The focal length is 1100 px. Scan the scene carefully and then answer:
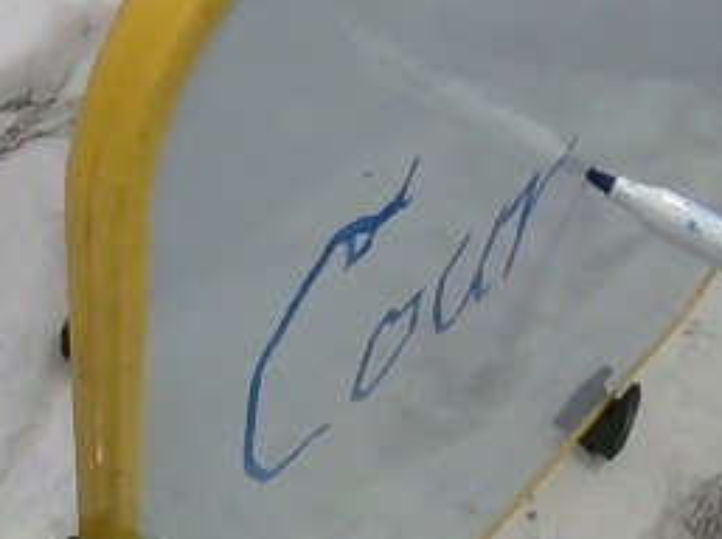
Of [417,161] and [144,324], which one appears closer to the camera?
[144,324]

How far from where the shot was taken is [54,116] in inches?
16.13

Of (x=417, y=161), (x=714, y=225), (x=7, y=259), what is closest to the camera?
(x=417, y=161)

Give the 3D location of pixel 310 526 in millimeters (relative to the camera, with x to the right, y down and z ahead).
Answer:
(-9, 45, 192)

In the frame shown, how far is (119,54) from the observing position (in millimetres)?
89

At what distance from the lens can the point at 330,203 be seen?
13.0 centimetres

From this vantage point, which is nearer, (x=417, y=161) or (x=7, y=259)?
(x=417, y=161)

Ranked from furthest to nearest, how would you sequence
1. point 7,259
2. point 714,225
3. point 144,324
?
1. point 7,259
2. point 714,225
3. point 144,324

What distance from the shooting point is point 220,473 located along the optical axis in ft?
0.48

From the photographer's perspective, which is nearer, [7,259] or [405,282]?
[405,282]

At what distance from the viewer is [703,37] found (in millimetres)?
224

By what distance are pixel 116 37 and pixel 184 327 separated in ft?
0.12

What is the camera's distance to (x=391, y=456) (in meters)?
0.21

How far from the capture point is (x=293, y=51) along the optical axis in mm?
108

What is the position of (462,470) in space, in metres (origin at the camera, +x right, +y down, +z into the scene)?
(0.024, 0.048, 0.264)

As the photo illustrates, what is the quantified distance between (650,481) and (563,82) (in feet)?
1.04

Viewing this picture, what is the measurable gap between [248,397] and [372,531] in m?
0.10

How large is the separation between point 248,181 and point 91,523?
0.05m

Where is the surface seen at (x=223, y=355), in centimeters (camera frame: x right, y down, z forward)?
(-1.6, 1.0, 12.9)

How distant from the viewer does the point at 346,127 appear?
12.5 cm

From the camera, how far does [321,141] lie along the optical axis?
12.2 centimetres

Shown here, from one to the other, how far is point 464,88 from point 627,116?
0.07 meters
